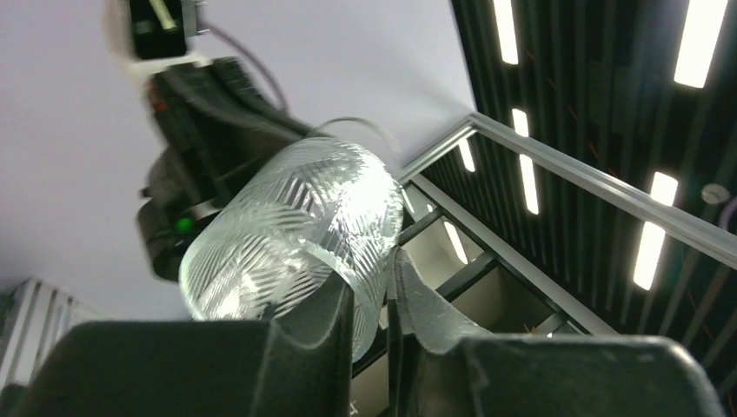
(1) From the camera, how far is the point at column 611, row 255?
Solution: 264.1 cm.
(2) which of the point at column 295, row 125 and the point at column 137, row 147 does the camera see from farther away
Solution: The point at column 137, row 147.
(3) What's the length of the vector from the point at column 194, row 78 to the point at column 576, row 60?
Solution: 216.0 cm.
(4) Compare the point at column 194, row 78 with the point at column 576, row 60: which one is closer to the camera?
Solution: The point at column 194, row 78.
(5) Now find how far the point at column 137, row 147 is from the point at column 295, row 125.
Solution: 53.5 cm.
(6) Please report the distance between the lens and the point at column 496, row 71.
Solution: 250.1 cm.
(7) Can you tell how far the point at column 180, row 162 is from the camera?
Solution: 24.4 cm.
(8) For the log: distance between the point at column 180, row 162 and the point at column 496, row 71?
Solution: 260.2 cm.
